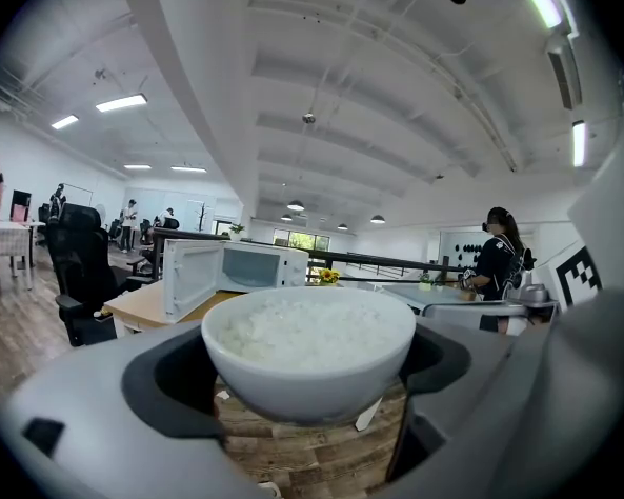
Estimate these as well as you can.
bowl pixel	<308, 343>
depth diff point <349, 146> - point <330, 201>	-2.48 metres
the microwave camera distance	0.97 metres
